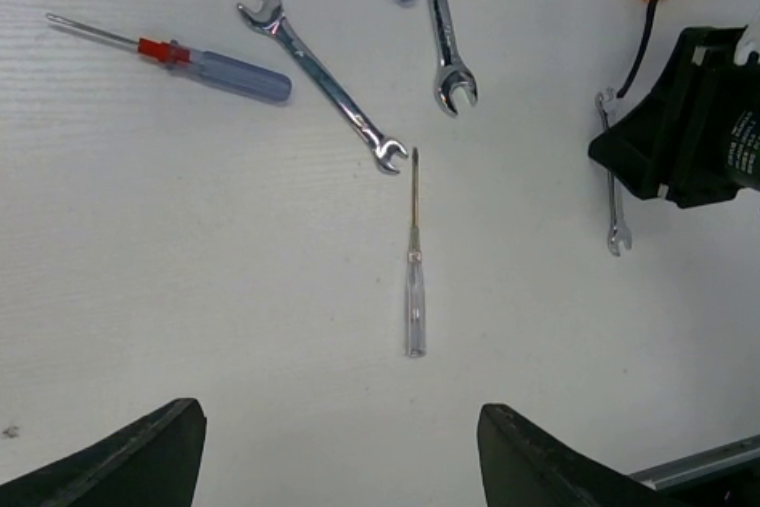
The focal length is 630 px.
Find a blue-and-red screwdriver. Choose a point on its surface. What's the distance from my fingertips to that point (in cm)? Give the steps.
Where the fingertips would meet: pixel (340, 413), depth ≈ 14.9 cm
Blue-and-red screwdriver: pixel (236, 76), depth ≈ 34.6 cm
Forward = object depth - fingertip depth = 34.6 - 14.9 = 19.7 cm
Right of the fingertips ≈ -6.5 cm
Down from the fingertips ≈ -16.4 cm
Distance = √(forward² + right² + down²) = √(19.7² + (-6.5)² + (-16.4)²) = 26.4 cm
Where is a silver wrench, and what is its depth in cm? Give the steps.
Position in the image: (268, 20)
Opposite edges: (260, 6), (394, 153)
Size in the image = √((394 - 260)² + (153 - 6)²) = 199 px
Physical size ≈ 11.3 cm
Depth = focal length × physical size / size in the image = 630 × 11.3 / 199 = 35.8 cm
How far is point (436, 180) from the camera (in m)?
0.412
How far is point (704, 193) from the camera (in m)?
0.382
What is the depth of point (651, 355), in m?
0.512
